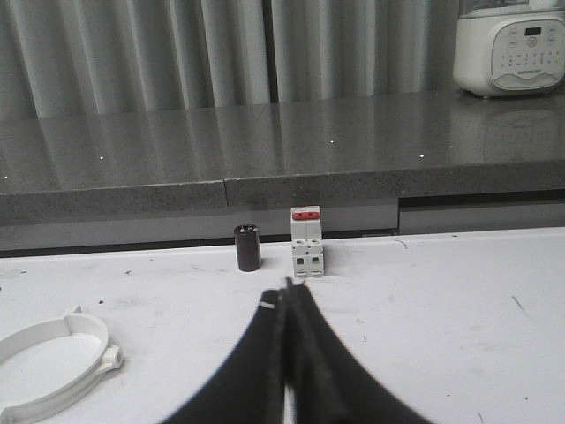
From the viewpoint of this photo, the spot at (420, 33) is 1.139 meters away.
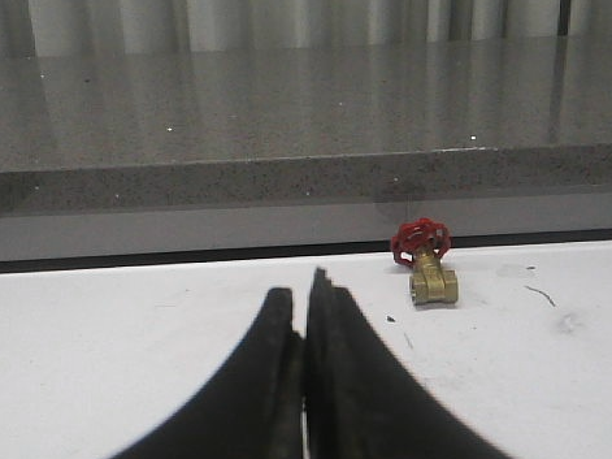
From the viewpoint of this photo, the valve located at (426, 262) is 0.515 meters away.
